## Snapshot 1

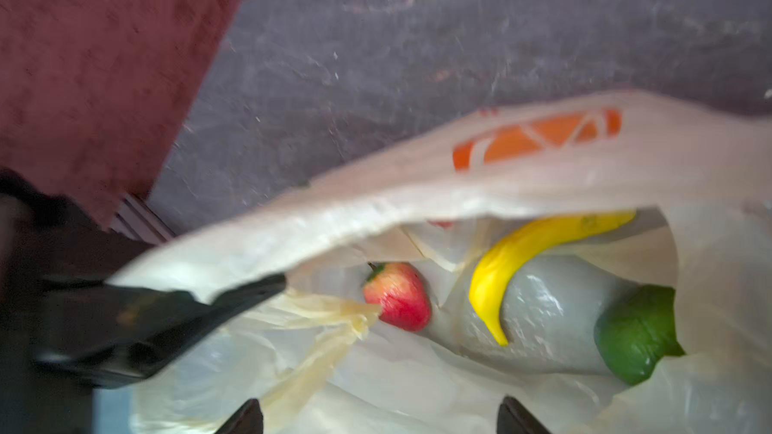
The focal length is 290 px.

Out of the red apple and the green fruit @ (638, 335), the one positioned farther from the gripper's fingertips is the green fruit.
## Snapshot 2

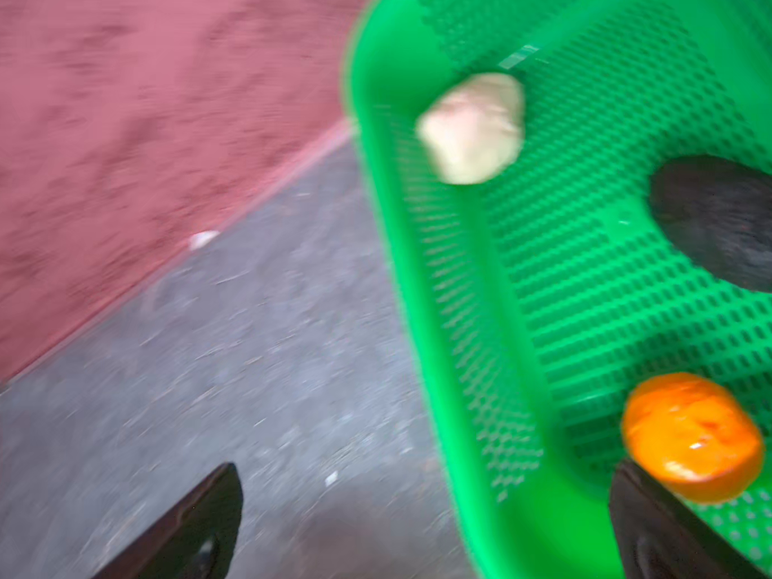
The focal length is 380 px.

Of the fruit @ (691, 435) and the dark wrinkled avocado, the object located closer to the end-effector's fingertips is the fruit.
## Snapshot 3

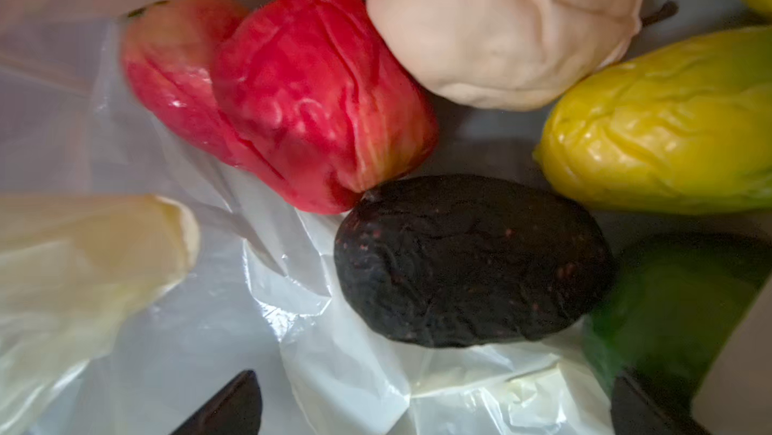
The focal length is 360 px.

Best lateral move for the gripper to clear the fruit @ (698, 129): left.
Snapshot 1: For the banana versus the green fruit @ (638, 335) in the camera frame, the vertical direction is up.
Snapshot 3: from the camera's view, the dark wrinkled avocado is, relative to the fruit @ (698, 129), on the left.
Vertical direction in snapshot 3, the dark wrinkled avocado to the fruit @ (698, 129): up.
